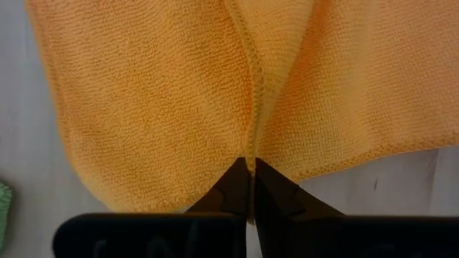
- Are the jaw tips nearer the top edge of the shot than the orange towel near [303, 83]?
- no
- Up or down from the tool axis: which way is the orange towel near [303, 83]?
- up
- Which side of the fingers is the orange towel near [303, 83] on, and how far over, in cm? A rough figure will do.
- right: 3 cm
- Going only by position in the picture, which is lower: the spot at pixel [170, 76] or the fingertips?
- the fingertips
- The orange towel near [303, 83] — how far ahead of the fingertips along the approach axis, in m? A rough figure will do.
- 0.02 m
